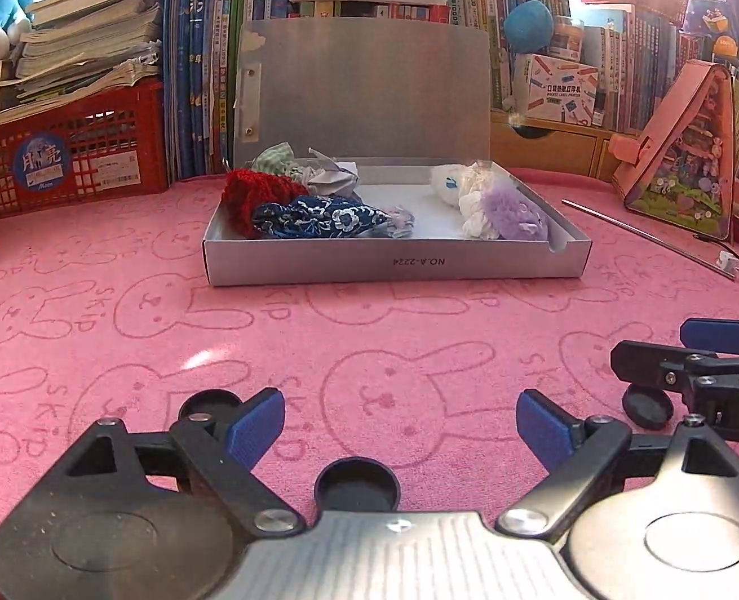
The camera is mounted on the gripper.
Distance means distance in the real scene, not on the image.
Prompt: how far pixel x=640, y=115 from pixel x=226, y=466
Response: 77.2 centimetres.

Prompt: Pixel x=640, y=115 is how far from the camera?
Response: 56.2 centimetres.

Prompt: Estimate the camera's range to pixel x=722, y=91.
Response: 34.6 centimetres.

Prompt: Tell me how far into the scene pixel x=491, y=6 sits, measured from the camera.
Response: 48.1 centimetres.

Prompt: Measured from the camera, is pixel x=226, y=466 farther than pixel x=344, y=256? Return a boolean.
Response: False

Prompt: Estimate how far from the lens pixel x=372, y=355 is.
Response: 23.4 centimetres.

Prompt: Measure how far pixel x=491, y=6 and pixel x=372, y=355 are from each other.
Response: 54.3 centimetres.

